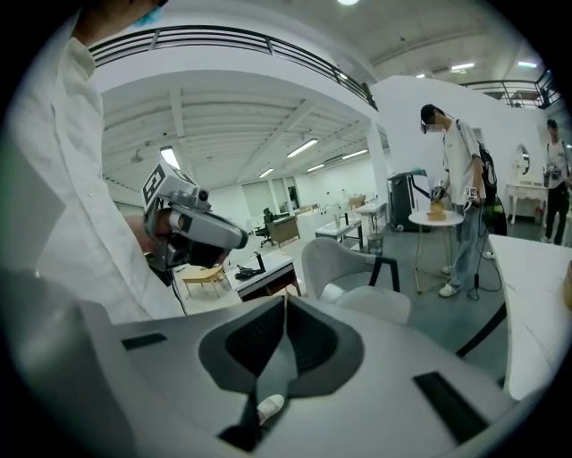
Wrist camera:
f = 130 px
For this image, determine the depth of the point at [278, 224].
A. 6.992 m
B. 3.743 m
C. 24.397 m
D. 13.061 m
B
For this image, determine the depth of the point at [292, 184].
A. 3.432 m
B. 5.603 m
B
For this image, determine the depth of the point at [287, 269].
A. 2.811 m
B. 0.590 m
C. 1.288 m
C
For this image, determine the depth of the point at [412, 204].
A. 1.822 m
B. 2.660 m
A
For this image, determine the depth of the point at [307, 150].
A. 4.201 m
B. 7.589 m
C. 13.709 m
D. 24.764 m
A
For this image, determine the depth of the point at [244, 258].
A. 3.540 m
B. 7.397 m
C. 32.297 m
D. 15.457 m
A
